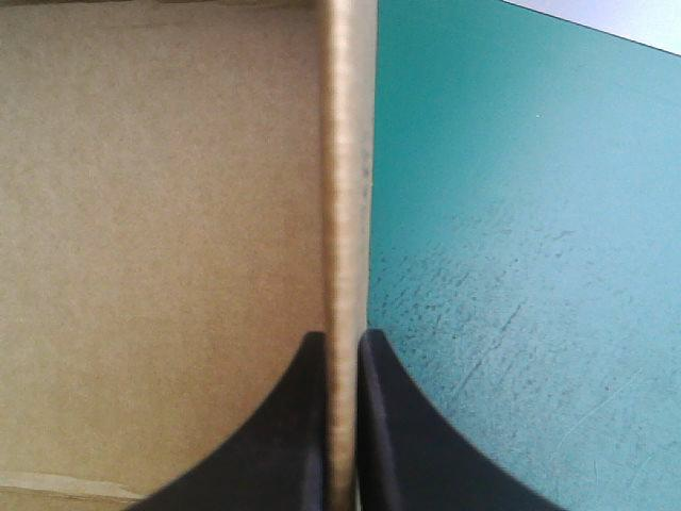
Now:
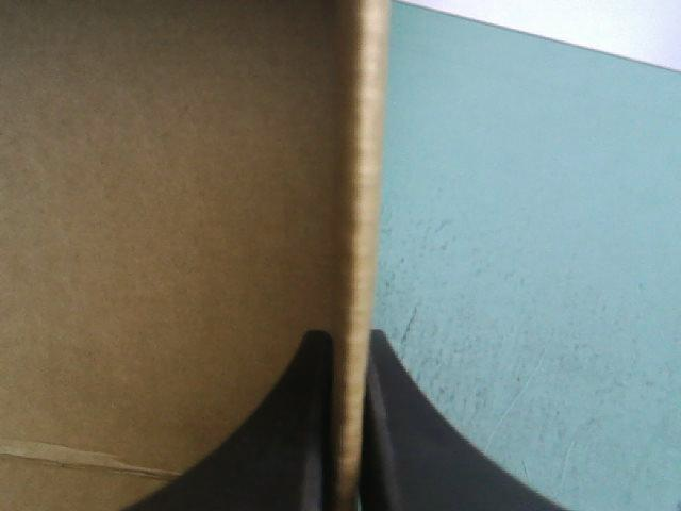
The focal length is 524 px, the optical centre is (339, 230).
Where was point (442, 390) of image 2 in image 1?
[528, 381]
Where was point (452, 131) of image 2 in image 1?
[588, 150]
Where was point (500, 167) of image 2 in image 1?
[631, 190]
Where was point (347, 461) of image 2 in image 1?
moved
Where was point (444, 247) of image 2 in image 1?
[556, 256]
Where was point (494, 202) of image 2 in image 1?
[617, 223]
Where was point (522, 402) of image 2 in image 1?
[606, 410]
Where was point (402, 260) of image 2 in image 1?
[513, 261]
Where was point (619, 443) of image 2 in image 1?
out of view
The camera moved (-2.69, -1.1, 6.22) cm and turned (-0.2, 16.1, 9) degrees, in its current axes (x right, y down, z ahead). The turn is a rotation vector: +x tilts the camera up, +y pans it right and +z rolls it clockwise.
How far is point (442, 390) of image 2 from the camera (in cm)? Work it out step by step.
Match in image 1: (528, 381)
Lens distortion: small
Without the rotation = (528, 381) rotated by (0.2, -16.1, -9) degrees = (393, 351)
Parallax in x = 393 - 442 = -49 px
Pixels from centre = 393 - 339 = 54 px
Depth = (focal length * move right - pixels from centre * move ahead) / parallax = (524 * (-2.69) - 54 * 6.22) / (-49) = (-1409.56 - 335.88) / (-49) = -1745.44 / (-49) = 35.6 cm
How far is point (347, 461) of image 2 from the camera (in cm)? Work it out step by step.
Match in image 1: it moved, so can't triangulate
Depth by eye ~ 9.1 cm
